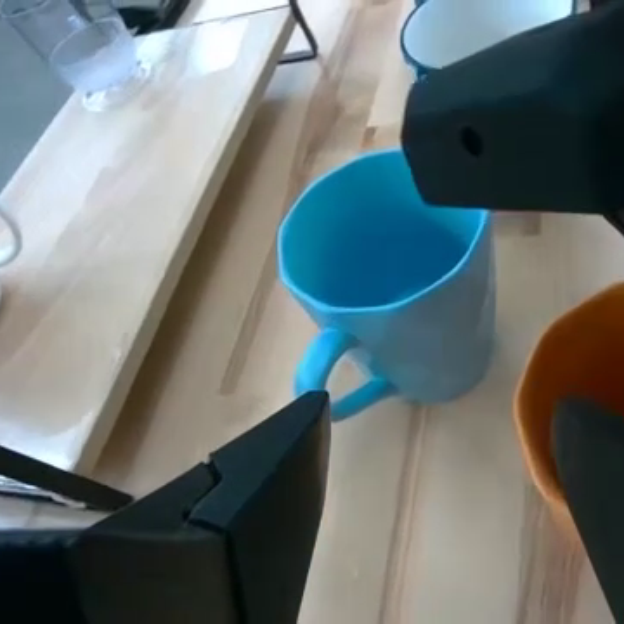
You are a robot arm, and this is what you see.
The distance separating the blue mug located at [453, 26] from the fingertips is 9.9 inches.
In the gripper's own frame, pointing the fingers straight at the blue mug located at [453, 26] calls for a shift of 0.8 inches right and 3.9 inches up.
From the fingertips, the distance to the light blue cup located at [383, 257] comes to 7.4 inches.
